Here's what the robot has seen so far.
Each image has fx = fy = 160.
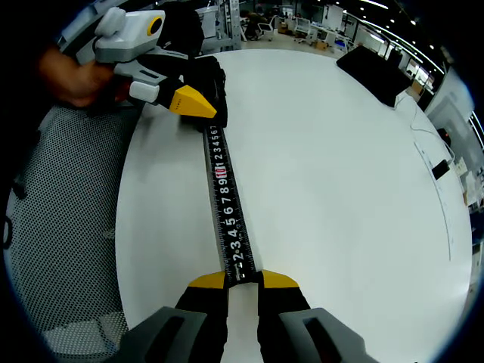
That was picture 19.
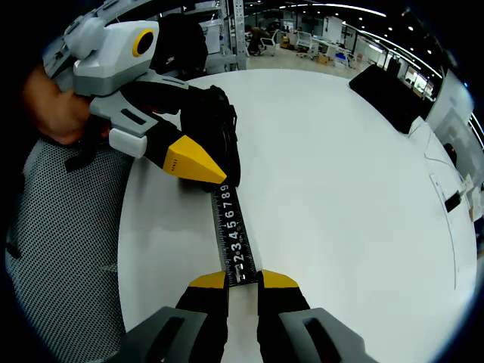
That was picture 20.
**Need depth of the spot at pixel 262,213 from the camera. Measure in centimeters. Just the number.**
15.7

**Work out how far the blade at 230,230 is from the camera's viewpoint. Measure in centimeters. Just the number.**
12.1

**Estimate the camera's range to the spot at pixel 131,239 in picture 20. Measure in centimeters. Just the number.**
14.7

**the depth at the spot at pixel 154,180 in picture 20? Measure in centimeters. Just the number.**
18.5

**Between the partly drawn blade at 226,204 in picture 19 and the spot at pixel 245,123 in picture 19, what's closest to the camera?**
partly drawn blade at 226,204 in picture 19

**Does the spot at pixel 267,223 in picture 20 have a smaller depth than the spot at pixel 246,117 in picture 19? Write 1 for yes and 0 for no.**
1

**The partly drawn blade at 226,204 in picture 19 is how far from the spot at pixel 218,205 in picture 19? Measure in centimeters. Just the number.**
0.6

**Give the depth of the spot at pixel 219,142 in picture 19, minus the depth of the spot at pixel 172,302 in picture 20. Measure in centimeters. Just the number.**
4.6

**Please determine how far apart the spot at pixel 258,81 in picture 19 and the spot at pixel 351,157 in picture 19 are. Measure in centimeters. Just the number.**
20.4

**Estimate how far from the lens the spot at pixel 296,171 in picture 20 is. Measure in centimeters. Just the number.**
18.0

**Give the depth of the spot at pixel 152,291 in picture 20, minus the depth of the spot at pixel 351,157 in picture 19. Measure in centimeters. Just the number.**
-5.4

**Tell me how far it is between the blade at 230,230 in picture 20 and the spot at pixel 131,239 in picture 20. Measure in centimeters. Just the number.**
12.4

